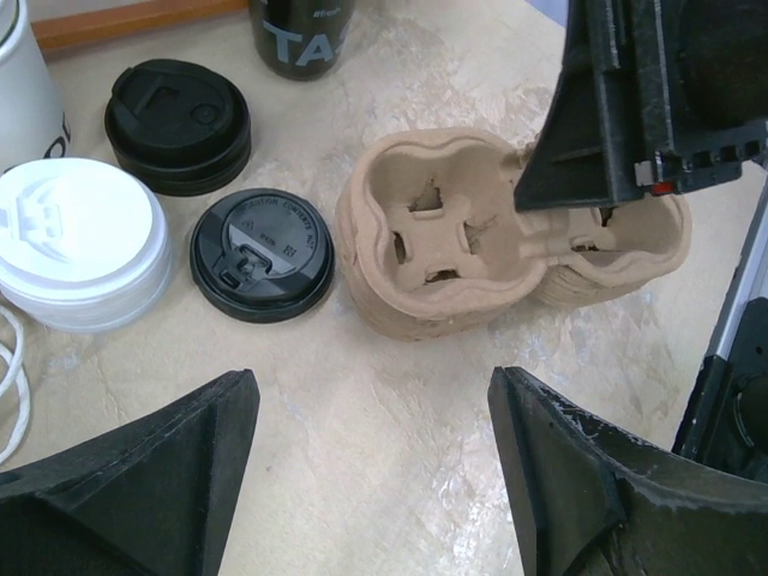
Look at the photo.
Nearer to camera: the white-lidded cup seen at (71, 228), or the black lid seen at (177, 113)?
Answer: The white-lidded cup.
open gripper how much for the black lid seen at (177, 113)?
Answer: Approximately 0.086 metres.
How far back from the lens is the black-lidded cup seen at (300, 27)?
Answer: Approximately 0.336 metres.
